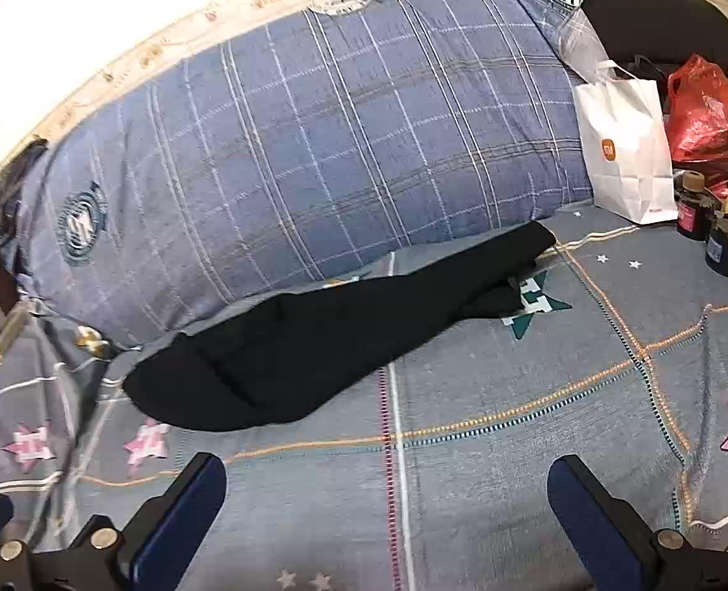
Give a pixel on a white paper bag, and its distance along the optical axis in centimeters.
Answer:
(622, 149), 42.8 centimeters

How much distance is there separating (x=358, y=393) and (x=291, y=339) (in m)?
0.110

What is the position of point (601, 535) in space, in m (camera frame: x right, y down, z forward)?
(0.056, 0.055, 0.065)

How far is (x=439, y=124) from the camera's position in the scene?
55.9 centimetres

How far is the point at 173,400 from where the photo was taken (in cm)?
41.5

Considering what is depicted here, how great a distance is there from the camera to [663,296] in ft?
1.088

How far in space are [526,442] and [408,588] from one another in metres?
0.147

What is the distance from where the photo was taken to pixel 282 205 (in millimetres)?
598

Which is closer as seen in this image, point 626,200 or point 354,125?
point 626,200

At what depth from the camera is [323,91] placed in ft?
1.829

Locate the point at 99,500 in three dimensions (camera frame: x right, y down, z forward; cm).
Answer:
(-33.6, 24.1, 34.9)

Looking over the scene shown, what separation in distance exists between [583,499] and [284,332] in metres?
0.399

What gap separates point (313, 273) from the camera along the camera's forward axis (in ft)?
2.094

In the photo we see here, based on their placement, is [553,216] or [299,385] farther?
[553,216]

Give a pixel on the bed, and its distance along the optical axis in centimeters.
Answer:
(502, 465), 26.5 centimeters

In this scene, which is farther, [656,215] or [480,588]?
[656,215]

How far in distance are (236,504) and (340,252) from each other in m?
0.419

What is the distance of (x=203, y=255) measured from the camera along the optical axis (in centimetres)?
61.8

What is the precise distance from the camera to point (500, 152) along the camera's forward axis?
56.4cm
